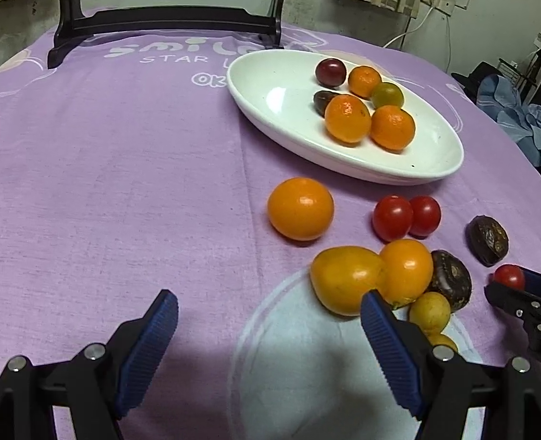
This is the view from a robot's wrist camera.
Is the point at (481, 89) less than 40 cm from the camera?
No

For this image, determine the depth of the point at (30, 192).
About 15.6 cm

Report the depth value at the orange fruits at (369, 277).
About 13.4 cm

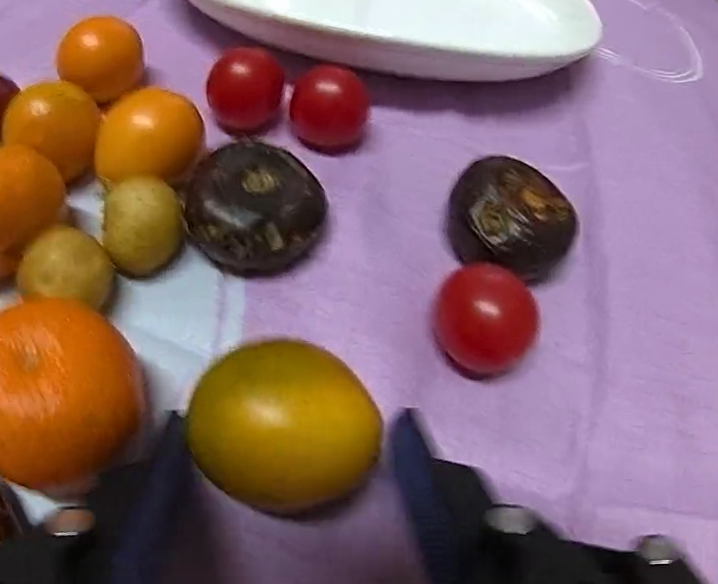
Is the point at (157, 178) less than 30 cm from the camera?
Yes

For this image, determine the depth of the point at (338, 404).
About 10.1 cm

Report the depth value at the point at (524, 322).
About 13.1 cm

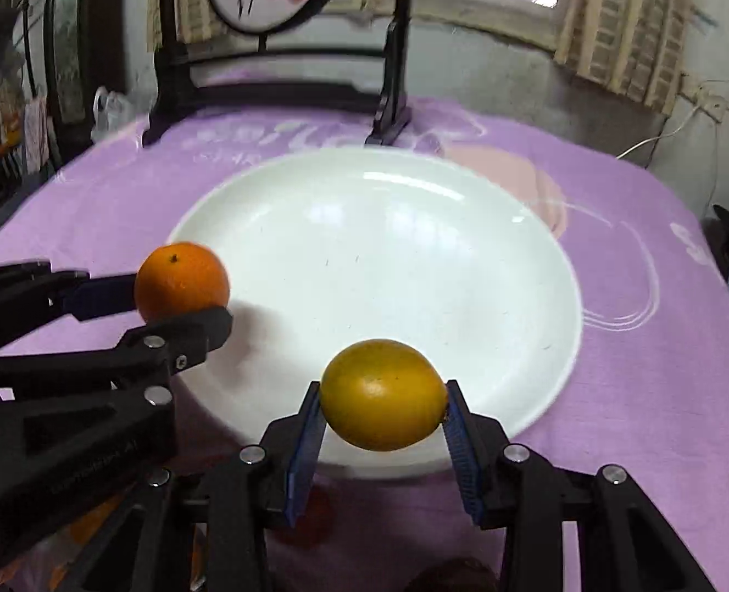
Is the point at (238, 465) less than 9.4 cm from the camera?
Yes

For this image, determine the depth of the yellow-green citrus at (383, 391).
About 9.7 cm

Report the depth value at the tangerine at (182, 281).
About 11.5 cm

